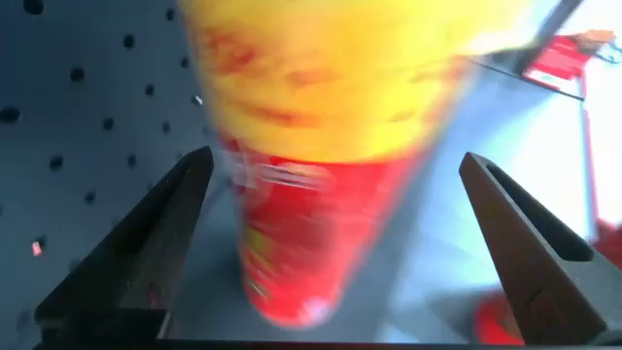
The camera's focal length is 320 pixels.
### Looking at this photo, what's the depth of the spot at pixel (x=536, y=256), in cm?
Approximately 8.1 cm.

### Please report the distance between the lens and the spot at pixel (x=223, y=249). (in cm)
The spot at pixel (x=223, y=249) sits about 22.2 cm away.

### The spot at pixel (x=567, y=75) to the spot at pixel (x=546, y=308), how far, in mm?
roughly 465 mm

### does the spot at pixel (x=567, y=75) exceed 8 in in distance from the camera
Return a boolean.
True

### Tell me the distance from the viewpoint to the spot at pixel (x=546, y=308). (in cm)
Looks like 7.7 cm.

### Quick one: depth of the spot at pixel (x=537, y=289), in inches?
The depth is 3.2 in.

